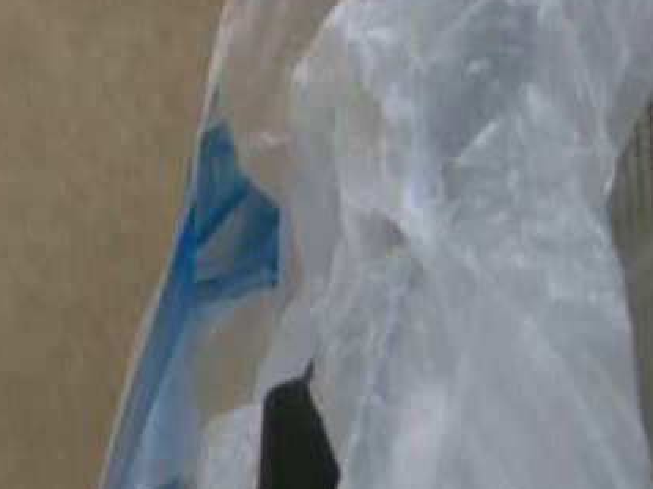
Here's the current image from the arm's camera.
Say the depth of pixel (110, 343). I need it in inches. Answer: 19.8 inches.
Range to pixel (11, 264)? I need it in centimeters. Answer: 52.0 centimeters.
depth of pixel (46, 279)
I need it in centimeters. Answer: 51.8 centimeters.
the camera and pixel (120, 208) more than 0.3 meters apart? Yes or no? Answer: Yes.
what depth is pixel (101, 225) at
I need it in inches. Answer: 21.3 inches.
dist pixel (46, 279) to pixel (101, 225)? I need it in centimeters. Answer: 4.8 centimeters.
